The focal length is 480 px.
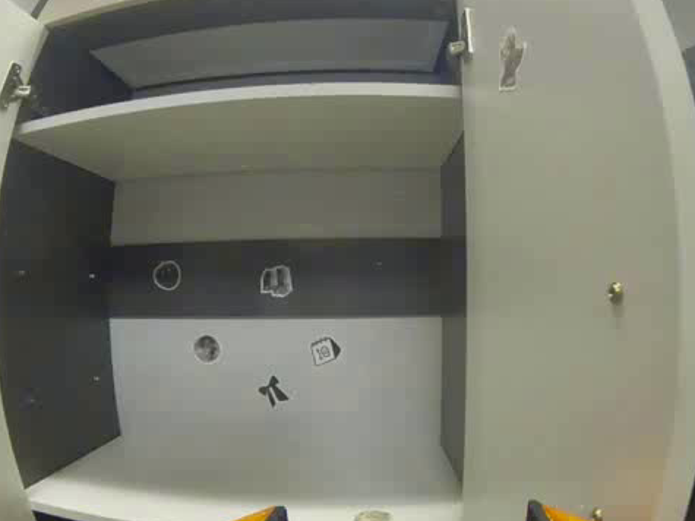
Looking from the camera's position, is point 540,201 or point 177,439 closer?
point 540,201

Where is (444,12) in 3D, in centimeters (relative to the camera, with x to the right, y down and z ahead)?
(9.9, -33.2, 46.4)

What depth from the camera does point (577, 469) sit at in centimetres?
14.7

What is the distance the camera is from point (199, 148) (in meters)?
0.533

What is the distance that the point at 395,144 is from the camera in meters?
0.541

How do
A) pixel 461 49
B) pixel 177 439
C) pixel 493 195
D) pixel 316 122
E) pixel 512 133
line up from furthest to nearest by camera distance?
pixel 177 439
pixel 316 122
pixel 461 49
pixel 493 195
pixel 512 133

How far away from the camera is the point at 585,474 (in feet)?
0.454

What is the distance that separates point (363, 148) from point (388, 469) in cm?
44.5

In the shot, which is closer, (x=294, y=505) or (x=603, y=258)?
(x=603, y=258)

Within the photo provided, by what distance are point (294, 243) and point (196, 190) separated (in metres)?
0.180

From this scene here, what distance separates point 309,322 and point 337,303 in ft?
0.163

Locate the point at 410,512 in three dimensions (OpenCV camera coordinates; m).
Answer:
(0.054, 0.272, 0.380)

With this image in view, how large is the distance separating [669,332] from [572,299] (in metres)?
0.067

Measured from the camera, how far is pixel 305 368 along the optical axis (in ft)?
2.099

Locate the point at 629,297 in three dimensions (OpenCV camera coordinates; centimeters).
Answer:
(8.6, 1.1, 12.3)

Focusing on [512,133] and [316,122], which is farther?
[316,122]

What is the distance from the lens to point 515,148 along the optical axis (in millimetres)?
245

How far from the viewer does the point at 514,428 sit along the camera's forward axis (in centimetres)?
23.1

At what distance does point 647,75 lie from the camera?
10.9 cm

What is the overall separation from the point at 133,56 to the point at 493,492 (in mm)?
697

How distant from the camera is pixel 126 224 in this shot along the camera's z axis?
2.193 ft

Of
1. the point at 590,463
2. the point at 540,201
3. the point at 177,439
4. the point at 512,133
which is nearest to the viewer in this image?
the point at 590,463

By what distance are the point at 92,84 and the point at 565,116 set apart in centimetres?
61.0
